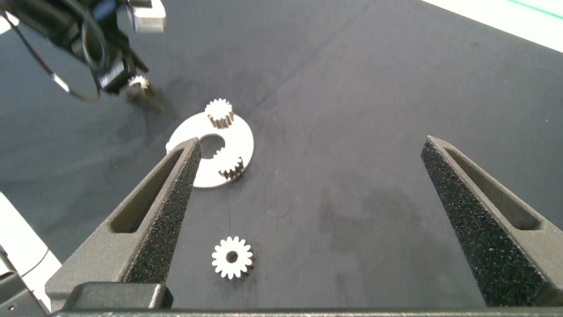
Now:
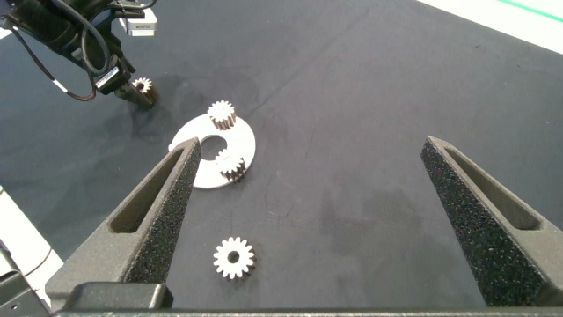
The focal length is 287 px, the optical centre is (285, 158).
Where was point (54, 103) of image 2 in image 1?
[54, 103]
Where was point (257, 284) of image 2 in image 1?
[255, 284]
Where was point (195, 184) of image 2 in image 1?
[195, 184]
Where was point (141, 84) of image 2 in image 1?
[138, 83]
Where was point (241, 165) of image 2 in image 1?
[239, 164]
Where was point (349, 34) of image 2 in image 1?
[348, 32]
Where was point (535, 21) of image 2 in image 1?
[534, 18]
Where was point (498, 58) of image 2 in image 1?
[497, 56]
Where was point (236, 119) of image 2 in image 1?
[234, 117]
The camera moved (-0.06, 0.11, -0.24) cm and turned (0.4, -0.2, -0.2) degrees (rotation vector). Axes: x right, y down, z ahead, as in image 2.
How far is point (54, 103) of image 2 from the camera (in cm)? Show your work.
In image 1: (54, 103)
Lens distortion: small
With the camera's turn undone = (54, 103) rotated by (-0.4, 0.2, 0.2) degrees = (56, 104)
Shift in x = 56 - 54 = 2 px, too small to triangulate
Depth by eye ~ 53.8 cm
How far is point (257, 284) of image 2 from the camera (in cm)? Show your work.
In image 1: (255, 284)
Lens distortion: small
With the camera's turn undone = (255, 284) rotated by (-0.4, 0.2, 0.2) degrees = (255, 286)
Shift in x = 255 - 257 = -2 px, too small to triangulate
Depth by eye ~ 36.5 cm
